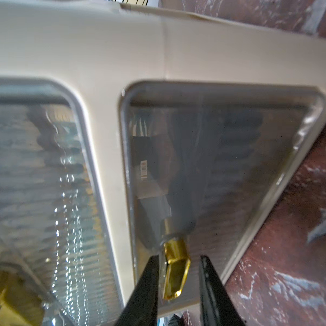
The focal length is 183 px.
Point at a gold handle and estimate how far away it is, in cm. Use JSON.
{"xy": [175, 271], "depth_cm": 9.3}
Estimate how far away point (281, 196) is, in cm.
10.1
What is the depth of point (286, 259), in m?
0.101
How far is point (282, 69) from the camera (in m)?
0.057
